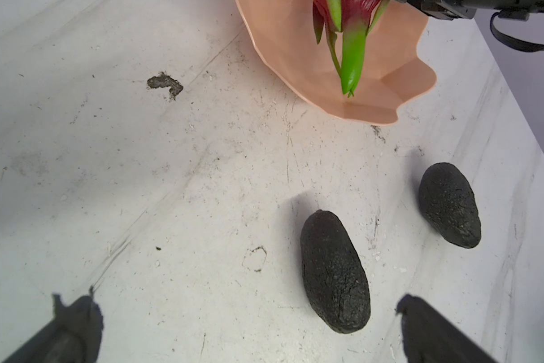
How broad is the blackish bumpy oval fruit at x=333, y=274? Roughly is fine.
~51mm
